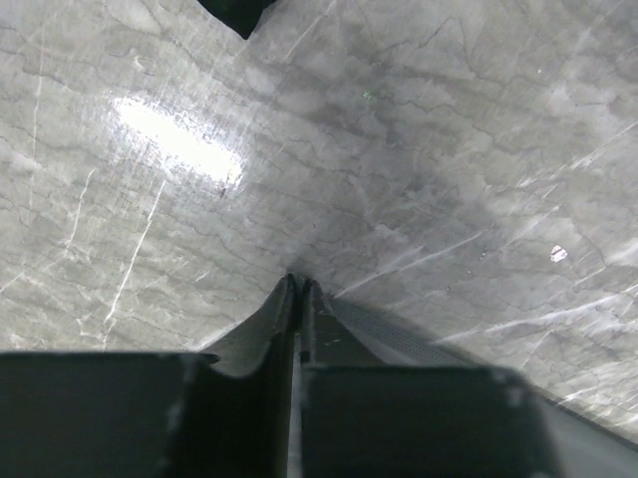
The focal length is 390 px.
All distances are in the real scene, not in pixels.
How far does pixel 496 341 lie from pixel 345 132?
11.3cm

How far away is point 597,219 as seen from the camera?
0.467 feet

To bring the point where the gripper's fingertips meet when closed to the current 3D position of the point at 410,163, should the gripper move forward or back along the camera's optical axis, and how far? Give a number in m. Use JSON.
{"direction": "back", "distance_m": 0.019}

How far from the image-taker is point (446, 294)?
0.156 meters

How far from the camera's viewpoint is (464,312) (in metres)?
0.161

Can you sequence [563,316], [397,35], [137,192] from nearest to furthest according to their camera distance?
[397,35] < [137,192] < [563,316]

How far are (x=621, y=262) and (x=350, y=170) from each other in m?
0.115

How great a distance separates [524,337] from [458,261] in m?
0.053

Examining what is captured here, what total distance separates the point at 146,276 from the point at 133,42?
3.20 inches

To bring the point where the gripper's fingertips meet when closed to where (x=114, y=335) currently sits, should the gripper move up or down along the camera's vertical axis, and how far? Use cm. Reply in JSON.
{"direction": "down", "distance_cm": 2.2}

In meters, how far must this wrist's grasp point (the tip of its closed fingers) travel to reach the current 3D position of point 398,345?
0.052

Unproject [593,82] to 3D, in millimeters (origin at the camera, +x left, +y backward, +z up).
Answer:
(-86, -120, 50)

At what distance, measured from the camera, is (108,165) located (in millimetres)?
128

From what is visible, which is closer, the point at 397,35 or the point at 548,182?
the point at 397,35

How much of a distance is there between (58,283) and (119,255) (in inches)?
1.15

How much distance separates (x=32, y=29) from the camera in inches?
4.32

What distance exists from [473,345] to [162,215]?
13.8 centimetres

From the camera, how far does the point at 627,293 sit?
0.159 meters

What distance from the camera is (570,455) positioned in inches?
7.79

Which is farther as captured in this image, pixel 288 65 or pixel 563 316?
pixel 563 316

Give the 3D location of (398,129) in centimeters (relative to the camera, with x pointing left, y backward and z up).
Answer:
(-2.6, -12.5, 3.6)

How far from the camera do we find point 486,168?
13.2 cm

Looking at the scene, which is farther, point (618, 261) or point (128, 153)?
point (618, 261)

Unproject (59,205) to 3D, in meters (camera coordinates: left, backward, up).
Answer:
(0.090, -0.135, 0.013)

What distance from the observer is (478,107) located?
0.402 feet

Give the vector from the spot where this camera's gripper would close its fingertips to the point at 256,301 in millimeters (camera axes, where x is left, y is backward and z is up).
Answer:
(18, -6, -6)

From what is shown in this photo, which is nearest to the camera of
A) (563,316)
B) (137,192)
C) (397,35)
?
(397,35)
